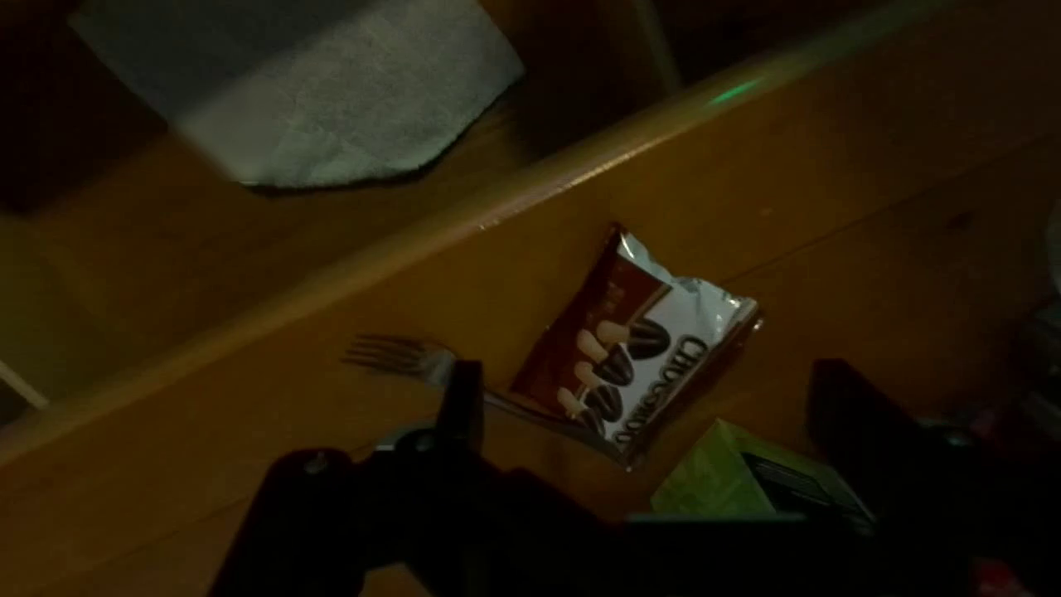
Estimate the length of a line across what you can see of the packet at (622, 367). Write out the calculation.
True size ≈ 9.6 cm
Edges: (576, 437), (682, 277)
Size in the image = √((682 − 576)² + (437 − 277)²) = 192 px
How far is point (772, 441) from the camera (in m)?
0.356
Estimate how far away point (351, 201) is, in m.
0.514
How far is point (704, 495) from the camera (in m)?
0.321
